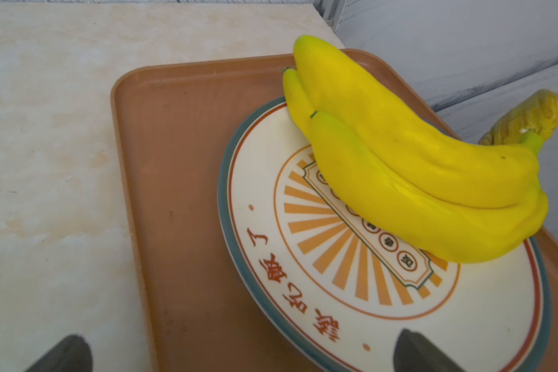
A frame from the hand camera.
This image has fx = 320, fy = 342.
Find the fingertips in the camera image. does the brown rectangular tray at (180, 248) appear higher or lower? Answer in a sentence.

The brown rectangular tray at (180, 248) is higher in the camera image.

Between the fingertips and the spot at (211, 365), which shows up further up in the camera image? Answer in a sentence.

In the camera image, the fingertips appear further up.

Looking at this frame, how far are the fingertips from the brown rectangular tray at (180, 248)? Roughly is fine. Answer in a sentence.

The brown rectangular tray at (180, 248) lies roughly 4 inches from the fingertips.

